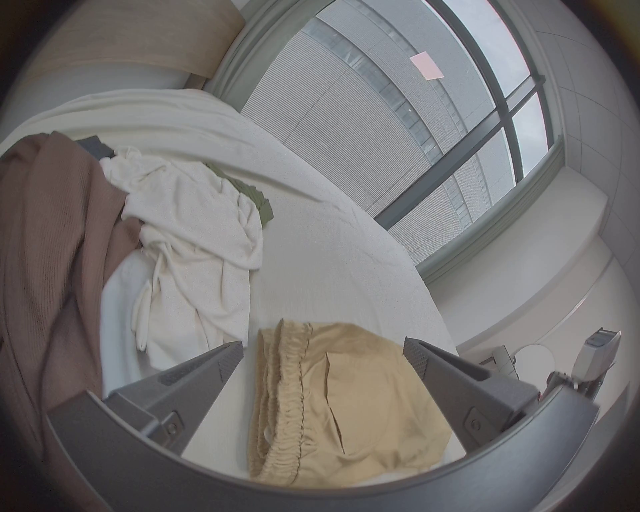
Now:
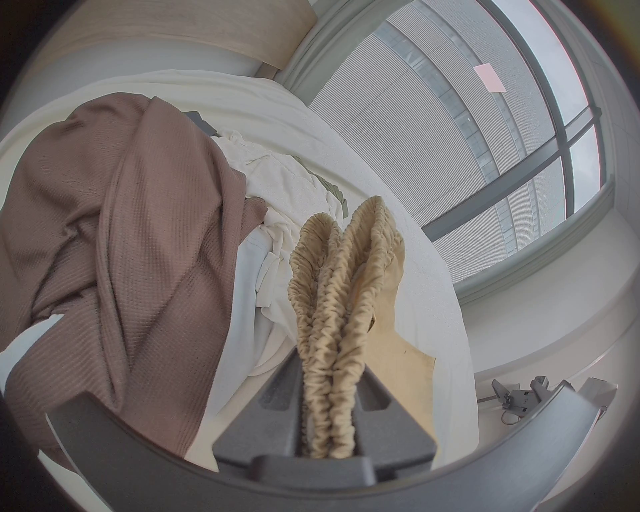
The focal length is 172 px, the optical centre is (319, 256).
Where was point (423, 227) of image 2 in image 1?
[376, 217]
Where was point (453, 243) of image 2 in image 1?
[408, 227]
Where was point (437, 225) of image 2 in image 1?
[388, 213]
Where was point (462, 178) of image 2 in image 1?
[406, 164]
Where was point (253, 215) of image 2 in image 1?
[126, 239]
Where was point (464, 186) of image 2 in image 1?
[410, 171]
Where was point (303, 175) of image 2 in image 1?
[211, 181]
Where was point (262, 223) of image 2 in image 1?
[140, 246]
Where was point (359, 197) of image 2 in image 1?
[298, 197]
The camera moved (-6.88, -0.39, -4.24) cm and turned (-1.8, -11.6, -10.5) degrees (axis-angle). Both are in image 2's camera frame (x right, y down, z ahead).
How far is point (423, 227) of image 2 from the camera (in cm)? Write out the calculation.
In image 1: (376, 217)
Lens distortion: too large to triangulate
Depth by eye ≈ 135.3 cm
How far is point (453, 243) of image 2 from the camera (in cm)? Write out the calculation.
In image 1: (408, 227)
Lens distortion: too large to triangulate
Depth by eye ≈ 125.3 cm
